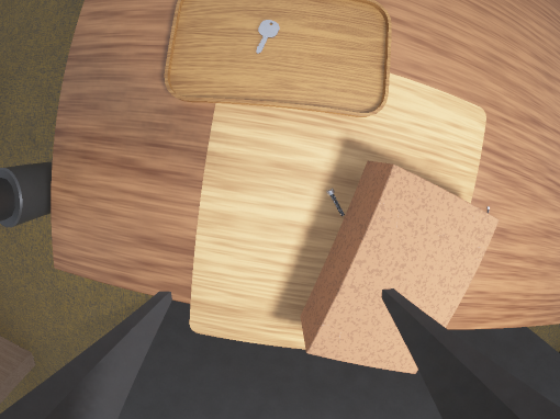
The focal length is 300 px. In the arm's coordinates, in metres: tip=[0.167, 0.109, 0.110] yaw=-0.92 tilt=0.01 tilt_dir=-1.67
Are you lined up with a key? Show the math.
Key: at (267, 32)
Where the gripper would land: (274, 213)
Error right in the picture ≈ -0.007 m
Error up in the picture ≈ 0.207 m
Picture right, in the arm's axes = (cos(yaw), sin(yaw)) = (cos(-0.92), sin(-0.92)) = (0.606, -0.796)
Picture up, in the arm's axes = (-sin(yaw), cos(yaw)) = (0.796, 0.606)
Move = error right × picture right + error up × picture up = -0.007 × (0.606, -0.796) + 0.207 × (0.796, 0.606) = (0.161, 0.131) m
Goal = tip + move = (0.167, 0.109) + (0.161, 0.131) = (0.328, 0.240) m
Length of the move = √(0.161² + 0.131²) = 0.208 m
Lined up (within 0.02 m)? 0.208 ≥ 0.02, so no
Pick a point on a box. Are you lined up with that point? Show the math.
Box: at (399, 253)
Where the gripper would land: (274, 213)
Error right in the picture ≈ 0.119 m
Error up in the picture ≈ -0.024 m
Picture right, in the arm's axes = (cos(yaw), sin(yaw)) = (cos(-0.92), sin(-0.92)) = (0.606, -0.796)
Picture up, in the arm's axes = (-sin(yaw), cos(yaw)) = (0.796, 0.606)
Move = error right × picture right + error up × picture up = 0.119 × (0.606, -0.796) + (-0.024) × (0.796, 0.606) = (0.053, -0.109) m
Goal = tip + move = (0.167, 0.109) + (0.053, -0.109) = (0.220, 0.000) m
Length of the move = √(0.053² + (-0.109)²) = 0.121 m
Lined up (within 0.02 m)? 0.121 ≥ 0.02, so no
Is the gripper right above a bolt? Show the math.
Bolt: at (335, 201)
Where the gripper would land: (274, 213)
Error right in the picture ≈ 0.069 m
Error up in the picture ≈ 0.014 m
Picture right, in the arm's axes = (cos(yaw), sin(yaw)) = (cos(-0.92), sin(-0.92)) = (0.606, -0.796)
Picture up, in the arm's axes = (-sin(yaw), cos(yaw)) = (0.796, 0.606)
Move = error right × picture right + error up × picture up = 0.069 × (0.606, -0.796) + 0.014 × (0.796, 0.606) = (0.053, -0.046) m
Goal = tip + move = (0.167, 0.109) + (0.053, -0.046) = (0.220, 0.063) m
Length of the move = √(0.053² + (-0.046)²) = 0.070 m
Lined up (within 0.02 m)? 0.070 ≥ 0.02, so no
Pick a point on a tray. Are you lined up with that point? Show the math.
Tray: at (293, 65)
Where the gripper would land: (274, 213)
Error right in the picture ≈ 0.022 m
Error up in the picture ≈ 0.167 m
Picture right, in the arm's axes = (cos(yaw), sin(yaw)) = (cos(-0.92), sin(-0.92)) = (0.606, -0.796)
Picture up, in the arm's axes = (-sin(yaw), cos(yaw)) = (0.796, 0.606)
Move = error right × picture right + error up × picture up = 0.022 × (0.606, -0.796) + 0.167 × (0.796, 0.606) = (0.146, 0.084) m
Goal = tip + move = (0.167, 0.109) + (0.146, 0.084) = (0.313, 0.193) m
Length of the move = √(0.146² + 0.084²) = 0.168 m
Lined up (within 0.02 m)? 0.168 ≥ 0.02, so no
